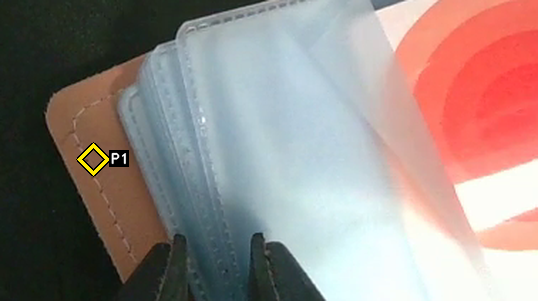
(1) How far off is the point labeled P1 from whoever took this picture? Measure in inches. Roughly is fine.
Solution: 4
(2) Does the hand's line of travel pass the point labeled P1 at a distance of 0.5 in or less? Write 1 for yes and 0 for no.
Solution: 0
